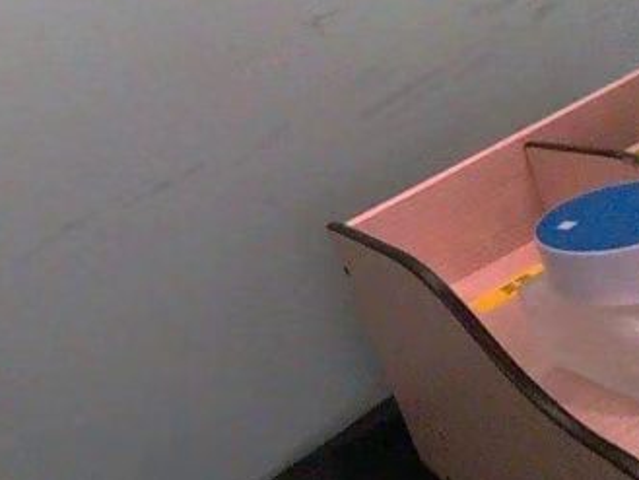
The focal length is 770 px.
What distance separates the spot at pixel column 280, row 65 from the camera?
42.8 cm
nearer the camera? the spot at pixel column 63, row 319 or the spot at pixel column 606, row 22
the spot at pixel column 63, row 319
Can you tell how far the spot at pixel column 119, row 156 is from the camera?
40.2 cm
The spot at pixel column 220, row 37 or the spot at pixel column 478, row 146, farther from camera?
the spot at pixel column 478, row 146
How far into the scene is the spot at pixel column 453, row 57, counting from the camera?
47.6 cm
